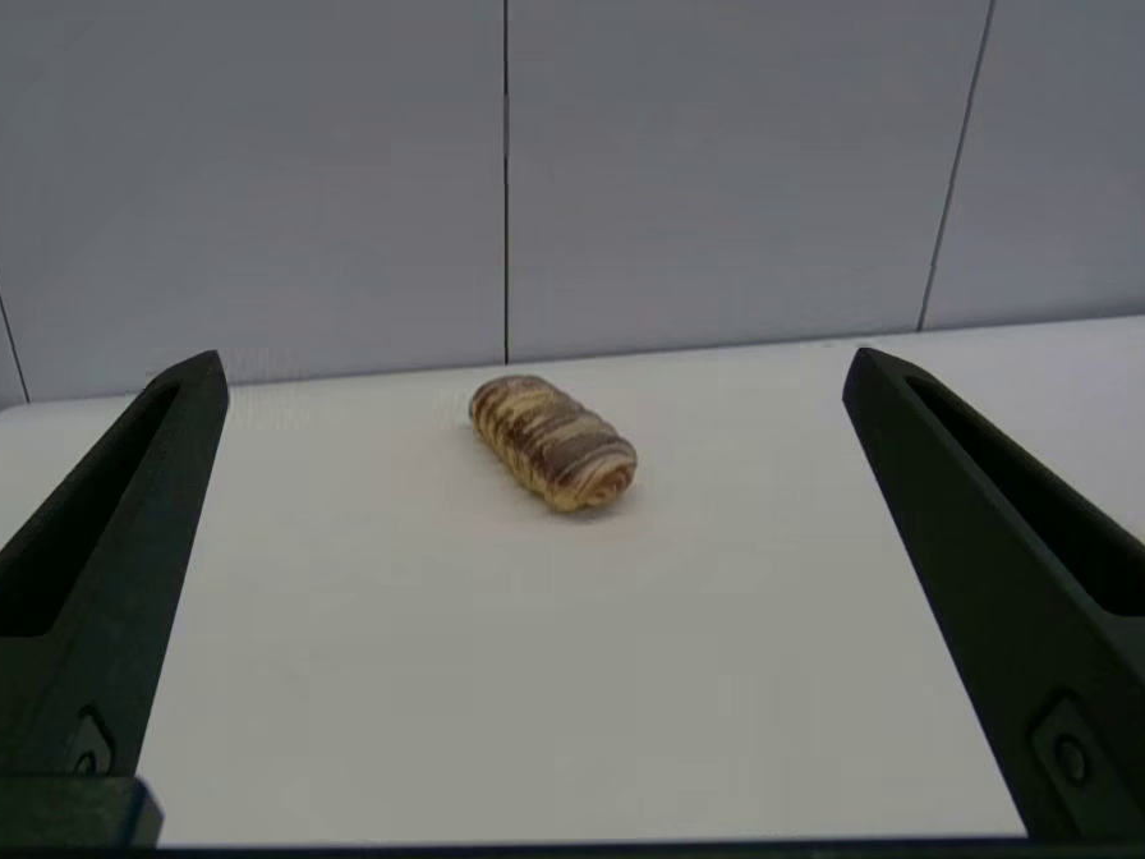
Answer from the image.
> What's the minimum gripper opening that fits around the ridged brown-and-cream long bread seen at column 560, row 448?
I'd put it at 64 millimeters.
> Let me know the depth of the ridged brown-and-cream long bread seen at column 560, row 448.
Roughly 519 millimeters.
